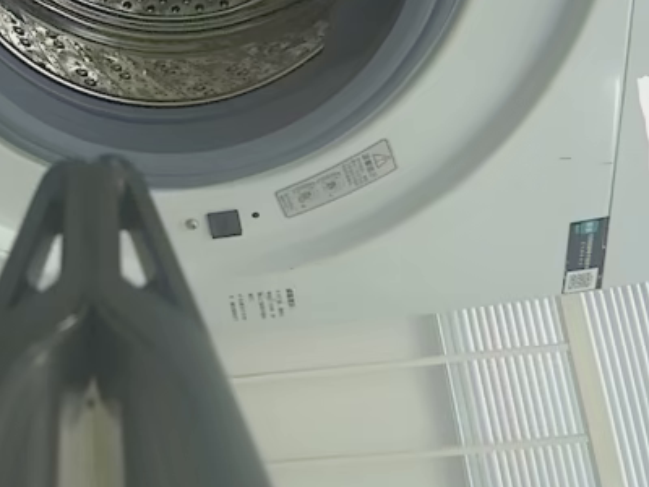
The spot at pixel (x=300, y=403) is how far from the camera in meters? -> 2.14 m
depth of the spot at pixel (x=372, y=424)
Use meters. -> 2.15 m
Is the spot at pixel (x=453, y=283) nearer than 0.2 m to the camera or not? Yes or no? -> no
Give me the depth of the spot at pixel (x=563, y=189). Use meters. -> 0.55 m
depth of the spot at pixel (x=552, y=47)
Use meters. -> 0.49 m
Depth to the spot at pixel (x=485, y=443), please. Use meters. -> 2.18 m
